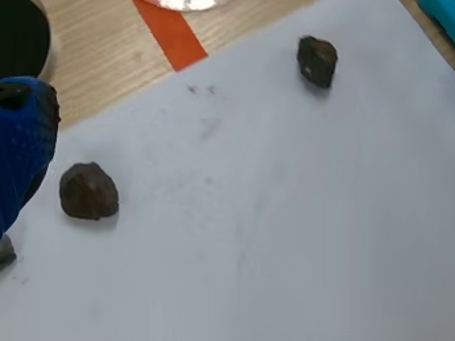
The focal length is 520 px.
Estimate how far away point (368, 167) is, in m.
0.27
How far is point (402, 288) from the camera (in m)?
0.25
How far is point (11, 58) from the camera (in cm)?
26.8
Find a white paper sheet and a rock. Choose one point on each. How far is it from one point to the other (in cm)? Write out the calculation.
White paper sheet: at (309, 253), depth ≈ 25.0 cm
Rock: at (86, 188), depth ≈ 23.2 cm
Offset across the image ≈ 10.8 cm
Depth offset = 25.0 - 23.2 = 1.8 cm
Distance = √(offset across the image² + depth offset²) = √(10.8² + 1.8²) = 10.9 cm
